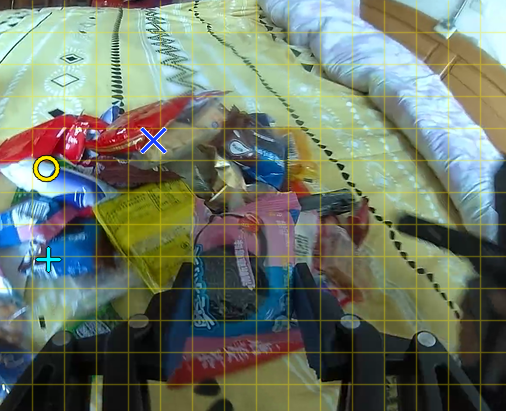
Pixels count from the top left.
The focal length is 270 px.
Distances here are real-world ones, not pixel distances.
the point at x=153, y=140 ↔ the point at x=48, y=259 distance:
122mm
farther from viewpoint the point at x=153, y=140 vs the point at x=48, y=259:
the point at x=153, y=140
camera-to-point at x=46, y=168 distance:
146mm
